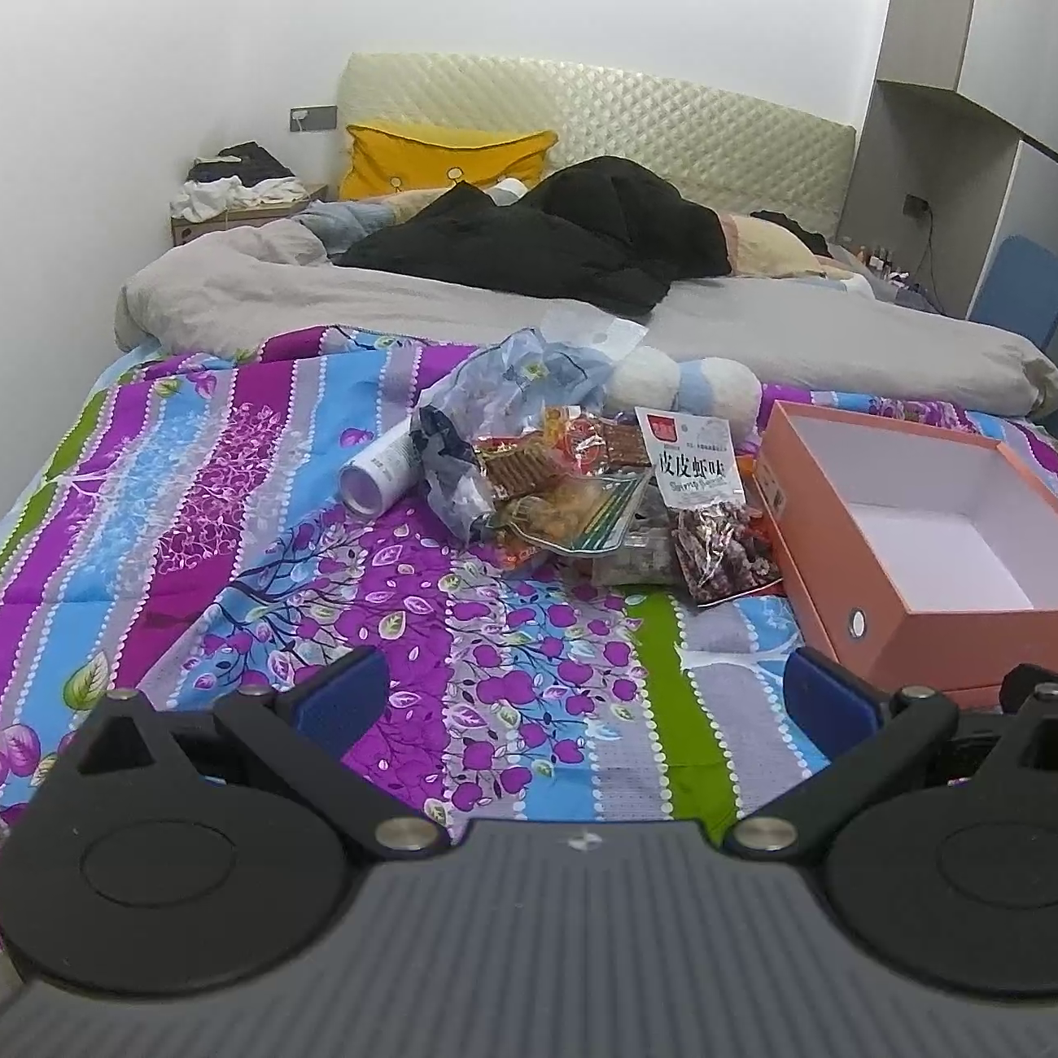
Question: In actual dimensions, is the white tube or the white-topped shrimp snack bag seen at 700,497 shorter in length?
Answer: the white tube

Question: As the image shows it, is the empty orange box seen at 940,538 left or right of the white tube?
Answer: right

Question: Horizontally in the image, is the white-topped shrimp snack bag seen at 700,497 on the left or the right of the white tube?
Answer: right

Question: The white-topped shrimp snack bag seen at 700,497 is the destination. Which way should the yellow pillow seen at 443,159 be pushed: left or right?
Answer: right

Question: Using the white-topped shrimp snack bag seen at 700,497 as the baseline, is the yellow pillow seen at 443,159 closer to the camera or farther from it?
Answer: farther

